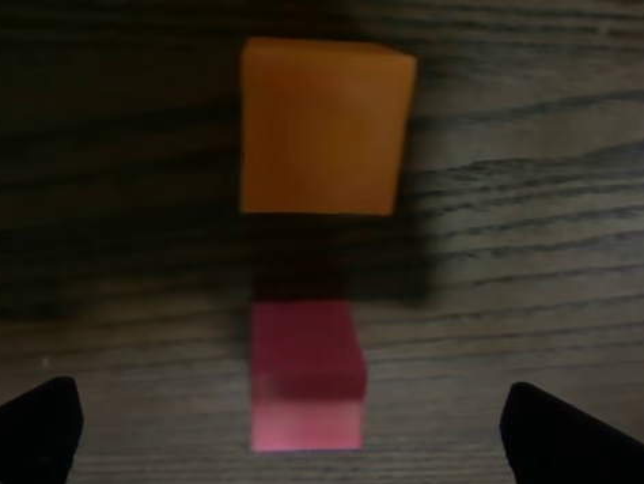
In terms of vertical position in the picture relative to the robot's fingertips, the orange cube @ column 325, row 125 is further up.
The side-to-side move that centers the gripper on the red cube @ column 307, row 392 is 0.005 metres to the right.
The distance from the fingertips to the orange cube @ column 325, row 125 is 0.062 metres.
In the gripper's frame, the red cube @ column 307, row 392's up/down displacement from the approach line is 0.006 metres up.
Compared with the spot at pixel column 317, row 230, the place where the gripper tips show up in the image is lower.
